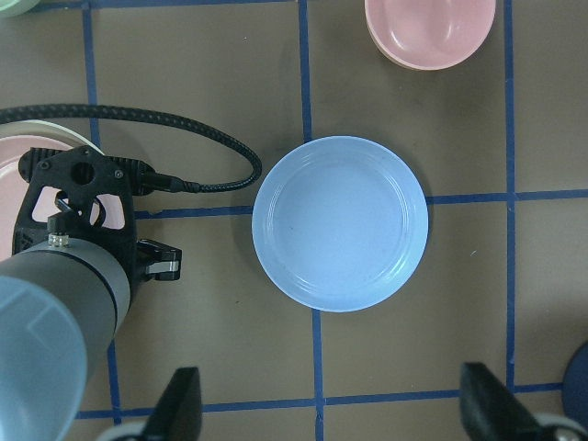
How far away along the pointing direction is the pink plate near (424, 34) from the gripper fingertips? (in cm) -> 35 cm
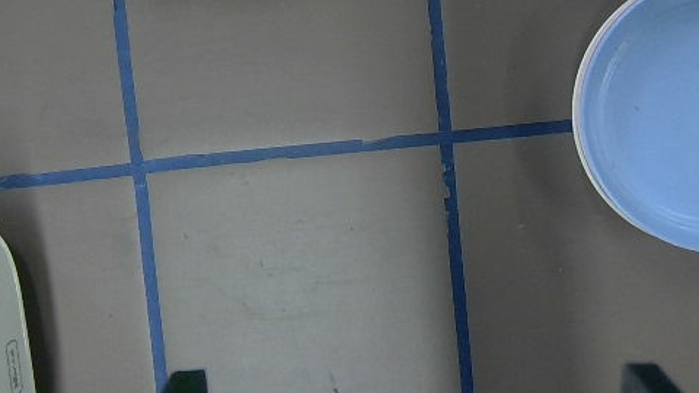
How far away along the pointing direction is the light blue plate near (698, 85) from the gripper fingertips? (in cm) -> 36 cm
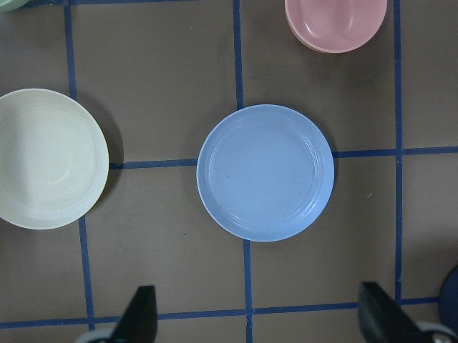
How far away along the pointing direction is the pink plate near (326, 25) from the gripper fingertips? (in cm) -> 35 cm
